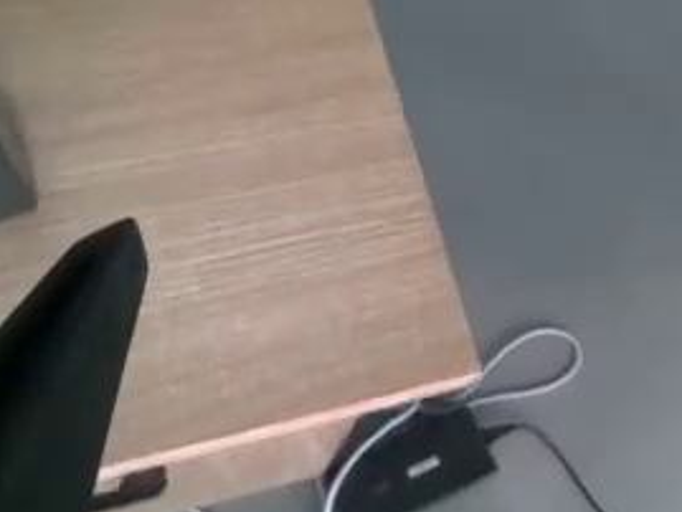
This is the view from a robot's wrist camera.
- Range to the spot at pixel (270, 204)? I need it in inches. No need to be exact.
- 14 inches
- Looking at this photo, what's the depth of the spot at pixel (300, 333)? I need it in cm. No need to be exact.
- 34 centimeters
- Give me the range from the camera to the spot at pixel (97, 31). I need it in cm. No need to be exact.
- 38 centimeters
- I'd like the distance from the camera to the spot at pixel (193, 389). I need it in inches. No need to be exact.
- 13 inches
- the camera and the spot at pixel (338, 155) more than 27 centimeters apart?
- Yes
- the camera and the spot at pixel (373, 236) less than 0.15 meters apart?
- No
